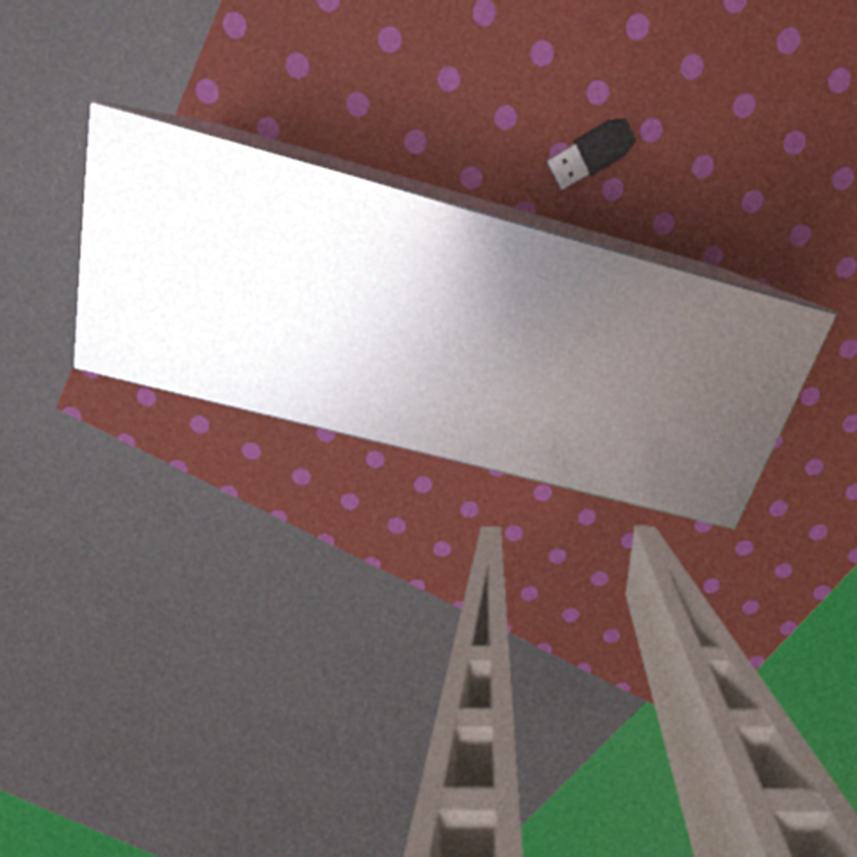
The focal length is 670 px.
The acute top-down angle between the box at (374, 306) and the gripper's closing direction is 16°.
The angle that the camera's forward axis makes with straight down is 21°.
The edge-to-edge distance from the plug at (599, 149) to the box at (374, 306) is 1.2 cm.
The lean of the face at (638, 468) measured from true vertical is 90°.
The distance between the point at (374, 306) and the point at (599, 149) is 12.0 cm.
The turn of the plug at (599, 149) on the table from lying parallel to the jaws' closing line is 29°.
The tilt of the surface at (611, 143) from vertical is 88°.
